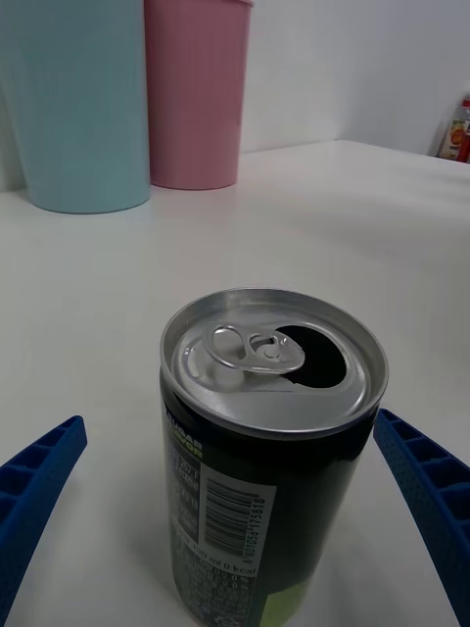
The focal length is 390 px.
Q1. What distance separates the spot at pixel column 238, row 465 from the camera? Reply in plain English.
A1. From where the picture was taken, the spot at pixel column 238, row 465 is about 7.6 centimetres away.

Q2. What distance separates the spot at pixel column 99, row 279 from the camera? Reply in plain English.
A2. From where the picture was taken, the spot at pixel column 99, row 279 is about 32.5 centimetres away.

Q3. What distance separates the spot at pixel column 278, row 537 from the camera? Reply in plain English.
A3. From where the picture was taken, the spot at pixel column 278, row 537 is about 9.1 centimetres away.

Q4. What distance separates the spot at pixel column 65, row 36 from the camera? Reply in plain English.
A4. From where the picture was taken, the spot at pixel column 65, row 36 is about 35.7 centimetres away.

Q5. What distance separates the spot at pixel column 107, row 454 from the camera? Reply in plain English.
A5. From where the picture was taken, the spot at pixel column 107, row 454 is about 18.2 centimetres away.

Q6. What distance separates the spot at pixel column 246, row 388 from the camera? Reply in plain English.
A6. From where the picture was taken, the spot at pixel column 246, row 388 is about 8.2 centimetres away.

